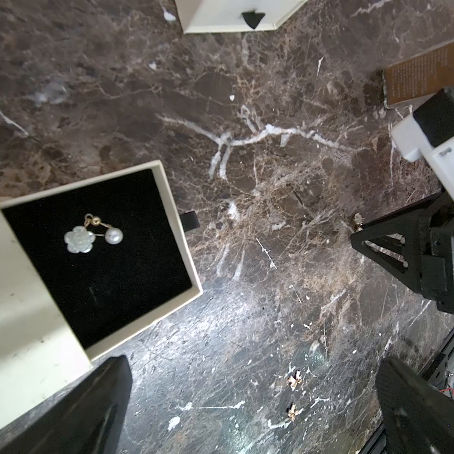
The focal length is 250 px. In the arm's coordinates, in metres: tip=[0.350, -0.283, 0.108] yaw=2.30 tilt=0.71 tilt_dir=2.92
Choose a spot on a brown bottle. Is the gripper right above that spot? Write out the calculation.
Brown bottle: at (441, 74)
Going straight down, the gripper lands at: (171, 297)
Gap right in the picture: about 0.242 m
Gap up in the picture: about 0.173 m
Picture right, in the arm's axes = (cos(yaw), sin(yaw)) = (cos(2.30), sin(2.30)) = (-0.666, 0.746)
Picture up, in the arm's axes = (-sin(yaw), cos(yaw)) = (-0.746, -0.666)
Move = gap right * picture right + gap up * picture up = 0.242 * (-0.666, 0.746) + 0.173 * (-0.746, -0.666) = (-0.290, 0.065) m
Goal = tip + move = (0.350, -0.283) + (-0.290, 0.065) = (0.060, -0.218) m
Distance to move = sqrt((-0.290)^2 + 0.065^2) = 0.297 m
Lined up (within 0.02 m)? 0.297 >= 0.02, so no
